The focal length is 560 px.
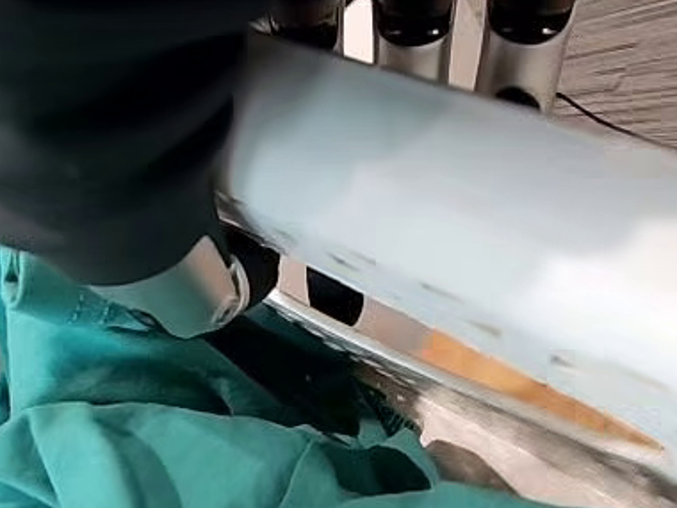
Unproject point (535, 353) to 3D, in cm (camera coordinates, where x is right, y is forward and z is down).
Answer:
(3.0, 8.6, 1.5)

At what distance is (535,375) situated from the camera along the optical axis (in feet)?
0.301

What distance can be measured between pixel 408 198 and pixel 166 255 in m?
0.047

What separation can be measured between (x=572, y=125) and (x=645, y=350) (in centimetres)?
3.5

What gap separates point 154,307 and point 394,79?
60mm

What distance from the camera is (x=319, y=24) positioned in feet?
0.330

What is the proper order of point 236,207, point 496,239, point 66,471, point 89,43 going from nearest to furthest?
point 89,43
point 496,239
point 236,207
point 66,471

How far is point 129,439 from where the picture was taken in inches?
5.85

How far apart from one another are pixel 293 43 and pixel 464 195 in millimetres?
39

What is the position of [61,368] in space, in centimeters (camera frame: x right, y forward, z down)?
(-7.7, 15.6, 3.2)

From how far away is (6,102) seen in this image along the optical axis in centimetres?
6.2

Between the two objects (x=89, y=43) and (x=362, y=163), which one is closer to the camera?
(x=89, y=43)

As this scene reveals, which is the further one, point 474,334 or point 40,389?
point 40,389

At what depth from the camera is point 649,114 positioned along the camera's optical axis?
877mm

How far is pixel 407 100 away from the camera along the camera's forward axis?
9.2 centimetres

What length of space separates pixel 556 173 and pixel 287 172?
43 mm

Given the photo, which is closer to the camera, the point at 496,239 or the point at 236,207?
the point at 496,239

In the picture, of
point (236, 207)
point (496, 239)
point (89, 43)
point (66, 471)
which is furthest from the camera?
point (66, 471)

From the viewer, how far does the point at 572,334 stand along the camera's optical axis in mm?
80

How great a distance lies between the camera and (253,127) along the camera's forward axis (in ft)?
0.318

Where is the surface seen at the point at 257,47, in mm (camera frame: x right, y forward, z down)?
(-13, 92, -33)

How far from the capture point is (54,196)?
0.260ft
